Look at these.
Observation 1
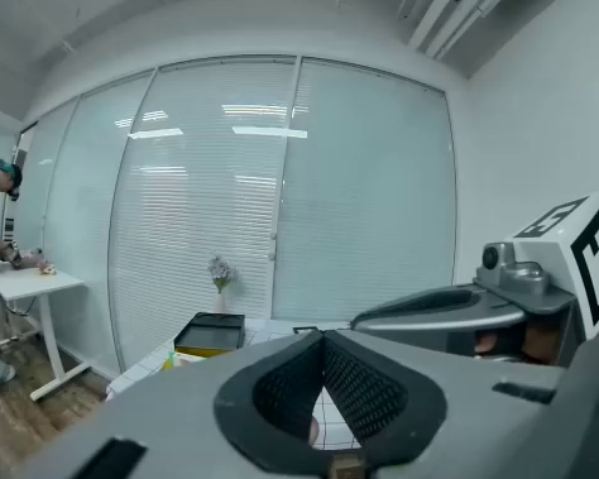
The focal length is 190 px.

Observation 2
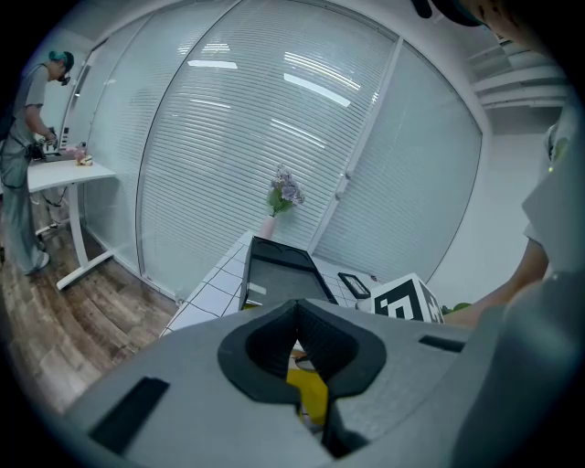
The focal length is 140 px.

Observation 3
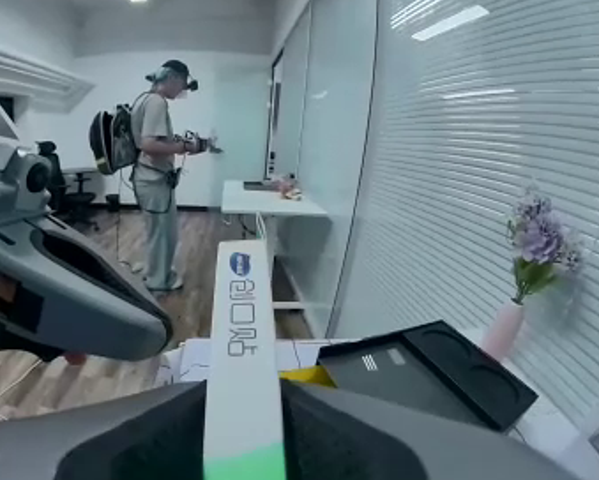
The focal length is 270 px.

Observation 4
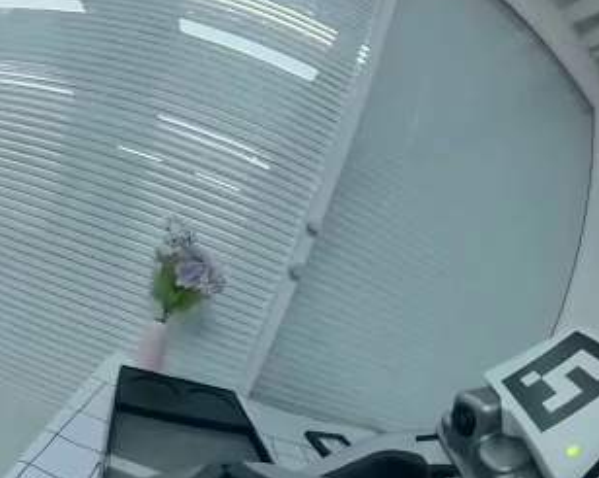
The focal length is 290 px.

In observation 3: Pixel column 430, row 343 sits 381mm from the camera.
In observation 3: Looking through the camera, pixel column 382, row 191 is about 1039mm away.
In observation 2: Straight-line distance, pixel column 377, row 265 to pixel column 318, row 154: 711mm.
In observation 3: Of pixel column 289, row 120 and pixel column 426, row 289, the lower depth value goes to pixel column 426, row 289.
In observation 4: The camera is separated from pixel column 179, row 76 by 629mm.
